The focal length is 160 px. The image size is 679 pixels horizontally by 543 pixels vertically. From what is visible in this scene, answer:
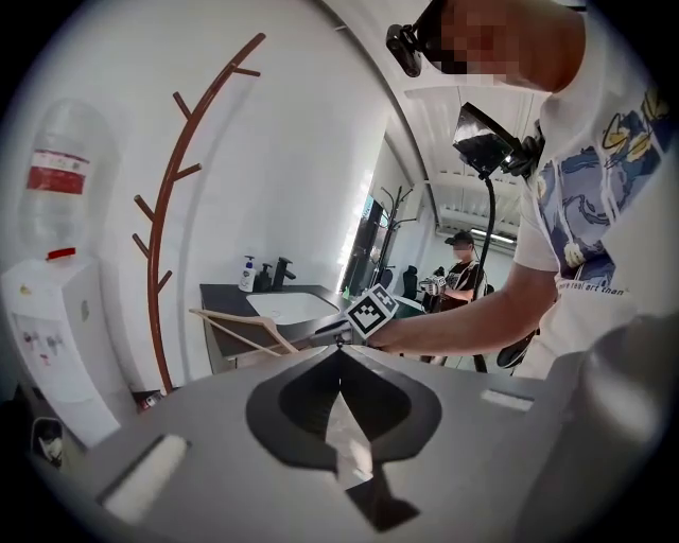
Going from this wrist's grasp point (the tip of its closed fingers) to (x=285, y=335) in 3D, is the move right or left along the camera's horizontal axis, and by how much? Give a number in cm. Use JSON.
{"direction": "left", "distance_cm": 18.3}

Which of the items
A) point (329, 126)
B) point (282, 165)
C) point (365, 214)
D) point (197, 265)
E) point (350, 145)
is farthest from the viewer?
point (365, 214)

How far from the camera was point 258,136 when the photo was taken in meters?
0.576

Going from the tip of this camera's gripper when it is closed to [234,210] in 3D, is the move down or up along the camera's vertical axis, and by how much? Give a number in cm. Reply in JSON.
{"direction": "up", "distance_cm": 32.1}

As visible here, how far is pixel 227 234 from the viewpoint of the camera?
2.098 feet

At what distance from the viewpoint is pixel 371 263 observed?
217.0 cm

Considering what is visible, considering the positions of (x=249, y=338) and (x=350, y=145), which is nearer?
(x=249, y=338)

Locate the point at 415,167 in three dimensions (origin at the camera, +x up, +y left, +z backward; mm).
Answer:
(1566, -1163, -2075)

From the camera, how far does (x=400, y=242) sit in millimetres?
2500

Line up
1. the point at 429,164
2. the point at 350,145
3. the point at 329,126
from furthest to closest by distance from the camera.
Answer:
the point at 429,164
the point at 350,145
the point at 329,126

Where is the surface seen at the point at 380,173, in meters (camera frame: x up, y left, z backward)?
(1.137, -0.486, -1.704)

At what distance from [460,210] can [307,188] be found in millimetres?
3945

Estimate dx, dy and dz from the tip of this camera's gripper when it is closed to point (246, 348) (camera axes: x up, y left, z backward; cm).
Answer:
(-16.0, 25.7, -26.1)

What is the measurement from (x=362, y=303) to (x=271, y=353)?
311 mm

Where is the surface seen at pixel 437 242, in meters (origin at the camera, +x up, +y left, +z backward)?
(0.652, -2.384, -3.507)

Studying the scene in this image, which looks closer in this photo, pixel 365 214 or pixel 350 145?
pixel 350 145

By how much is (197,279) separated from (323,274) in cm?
80.3

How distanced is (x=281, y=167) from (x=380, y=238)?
166.0 centimetres

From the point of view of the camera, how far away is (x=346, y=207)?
46.07 inches

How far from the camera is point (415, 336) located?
0.804 feet

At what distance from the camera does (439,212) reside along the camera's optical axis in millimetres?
3474

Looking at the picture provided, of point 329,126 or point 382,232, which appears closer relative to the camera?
point 329,126

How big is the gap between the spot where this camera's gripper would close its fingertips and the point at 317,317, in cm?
63.0

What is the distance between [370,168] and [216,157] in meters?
1.162

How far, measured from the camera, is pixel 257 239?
29.71 inches

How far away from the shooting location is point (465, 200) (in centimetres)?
272.2

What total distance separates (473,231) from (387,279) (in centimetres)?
371.6
